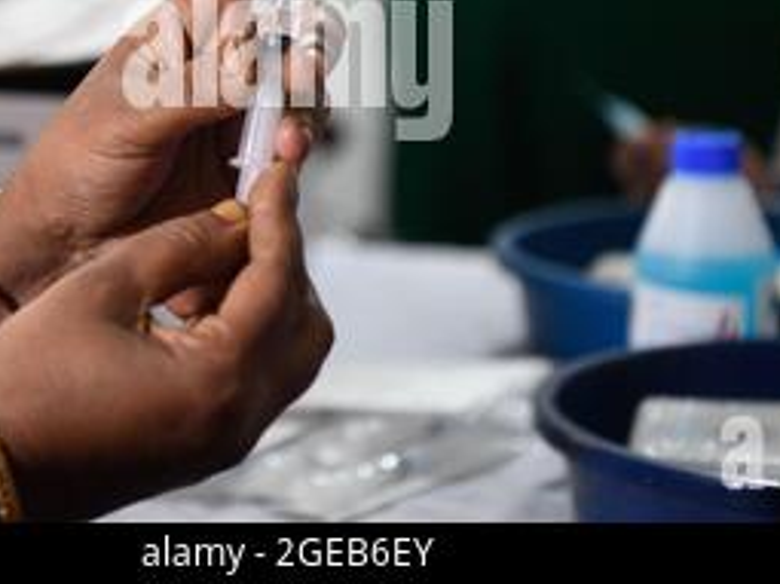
**Estimate the distance between the camera and the syringe barrel.**
Estimated at 1.014 meters.

**What length does the syringe barrel have?**
0.059 meters.

